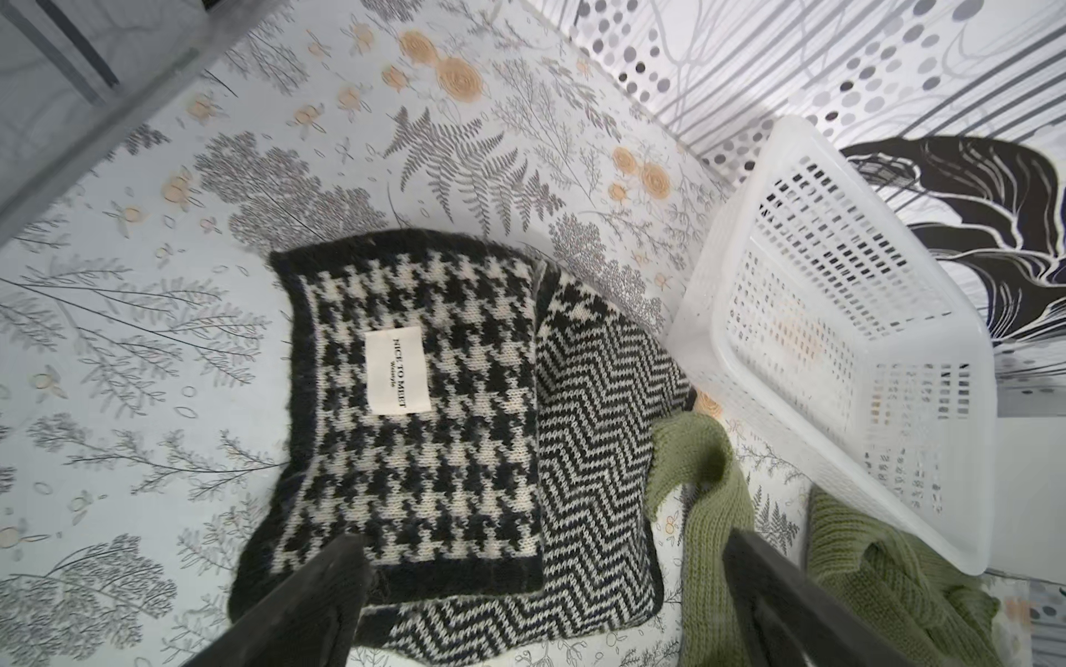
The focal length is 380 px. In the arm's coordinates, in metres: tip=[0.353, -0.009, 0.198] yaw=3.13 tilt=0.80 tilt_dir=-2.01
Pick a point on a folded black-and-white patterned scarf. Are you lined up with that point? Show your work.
Folded black-and-white patterned scarf: at (461, 462)
Where the gripper would land if it went straight down: (448, 487)
Gap right in the image ≈ 0.006 m
Gap up in the image ≈ 0.013 m
Image right, in the arm's axes = (cos(yaw), sin(yaw)) = (cos(3.13), sin(3.13)) = (-1.000, 0.012)
Image up, in the arm's axes = (-sin(yaw), cos(yaw)) = (-0.012, -1.000)
Move = gap right · image right + gap up · image up = 0.006 · (-1.000, 0.012) + 0.013 · (-0.012, -1.000) = (-0.006, -0.013) m
New position = tip + move = (0.353, -0.009) + (-0.006, -0.013) = (0.347, -0.022) m
Length of the move = √((-0.006)² + (-0.013)²) = 0.014 m
Lined up (within 0.02 m)? 0.014 < 0.02, so yes
